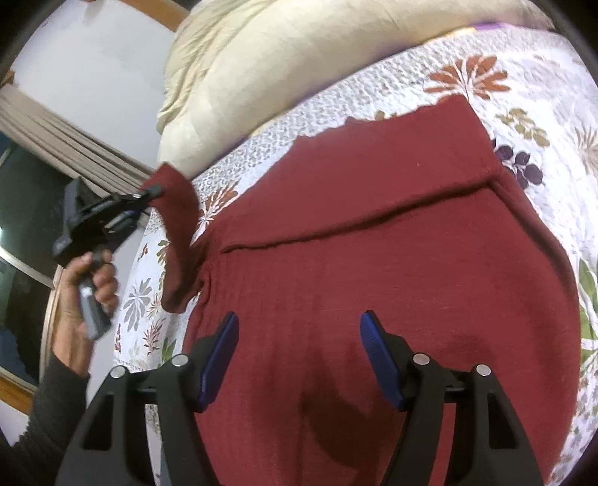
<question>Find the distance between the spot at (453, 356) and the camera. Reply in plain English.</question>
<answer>Looks like 124 mm.</answer>
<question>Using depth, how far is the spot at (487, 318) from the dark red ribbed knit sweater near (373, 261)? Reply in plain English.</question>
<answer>Close to 116 mm.</answer>
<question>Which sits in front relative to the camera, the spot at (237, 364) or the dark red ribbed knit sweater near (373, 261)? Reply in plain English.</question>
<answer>The nearer one is the dark red ribbed knit sweater near (373, 261).</answer>
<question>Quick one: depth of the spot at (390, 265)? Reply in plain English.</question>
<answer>191 mm from the camera.</answer>
